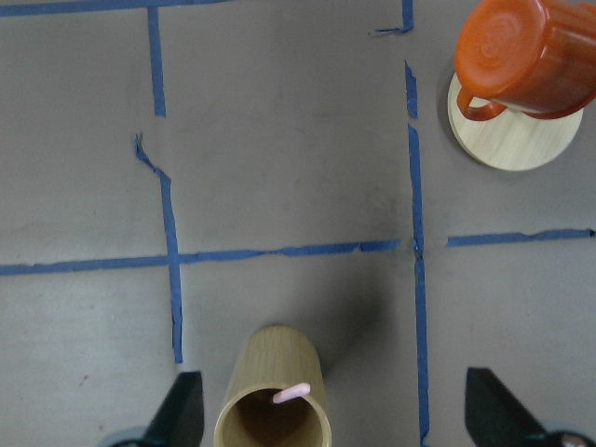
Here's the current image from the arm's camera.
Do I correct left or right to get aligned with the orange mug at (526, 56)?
right
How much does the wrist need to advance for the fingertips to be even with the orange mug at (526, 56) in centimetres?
10.2
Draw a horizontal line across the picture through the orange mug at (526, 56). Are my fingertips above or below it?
below
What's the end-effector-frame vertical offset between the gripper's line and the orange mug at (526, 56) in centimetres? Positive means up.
14.7
